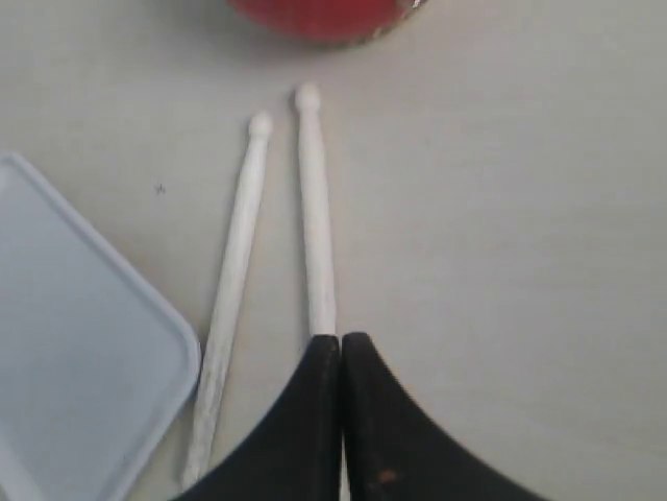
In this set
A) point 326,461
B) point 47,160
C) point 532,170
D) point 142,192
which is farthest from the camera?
point 47,160

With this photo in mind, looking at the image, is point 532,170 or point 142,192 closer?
point 532,170

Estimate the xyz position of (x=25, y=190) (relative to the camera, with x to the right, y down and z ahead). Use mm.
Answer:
(-230, -30, 390)

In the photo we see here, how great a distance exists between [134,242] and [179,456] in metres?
0.134

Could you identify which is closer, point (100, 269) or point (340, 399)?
point (340, 399)

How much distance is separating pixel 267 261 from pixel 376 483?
230mm

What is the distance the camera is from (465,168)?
24.5 cm

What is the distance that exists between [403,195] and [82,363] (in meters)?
0.243

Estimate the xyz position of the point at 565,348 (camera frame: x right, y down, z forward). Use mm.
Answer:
(98, 49, 217)

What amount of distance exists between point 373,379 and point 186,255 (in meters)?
0.243

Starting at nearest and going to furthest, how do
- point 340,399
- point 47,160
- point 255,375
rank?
point 340,399 → point 255,375 → point 47,160

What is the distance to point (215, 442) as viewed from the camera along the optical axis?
0.957 ft

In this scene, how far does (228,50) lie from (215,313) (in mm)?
161

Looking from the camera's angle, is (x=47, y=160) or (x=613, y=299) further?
(x=47, y=160)

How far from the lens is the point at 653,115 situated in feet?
0.697

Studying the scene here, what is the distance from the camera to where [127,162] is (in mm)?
347

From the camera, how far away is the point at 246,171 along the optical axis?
0.988 feet

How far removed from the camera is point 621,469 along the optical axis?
20.4 centimetres

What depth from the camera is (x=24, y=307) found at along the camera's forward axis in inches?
14.80

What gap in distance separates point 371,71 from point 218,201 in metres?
0.117

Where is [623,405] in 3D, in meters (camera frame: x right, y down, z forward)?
(0.116, 0.069, 0.206)

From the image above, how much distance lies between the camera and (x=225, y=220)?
0.306 m

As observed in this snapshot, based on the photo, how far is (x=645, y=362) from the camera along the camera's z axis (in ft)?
0.669
